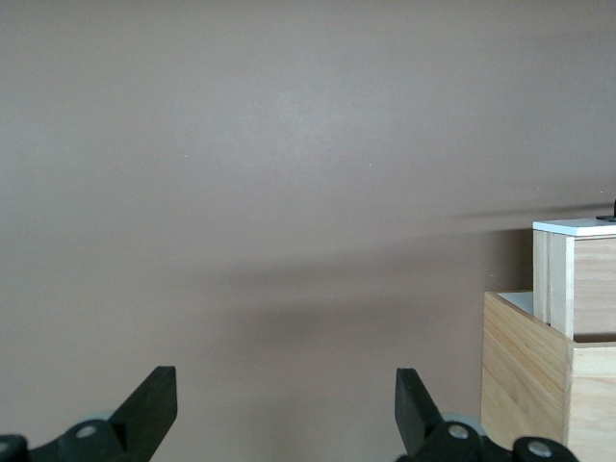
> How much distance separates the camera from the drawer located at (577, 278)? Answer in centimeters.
about 40.7 centimeters
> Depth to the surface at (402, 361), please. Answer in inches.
about 23.9 inches
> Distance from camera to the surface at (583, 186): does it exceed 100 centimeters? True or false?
false
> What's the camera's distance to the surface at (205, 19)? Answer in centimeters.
about 52.4 centimeters
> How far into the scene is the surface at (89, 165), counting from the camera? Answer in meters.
about 0.556 meters
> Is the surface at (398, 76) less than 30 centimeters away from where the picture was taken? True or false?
false
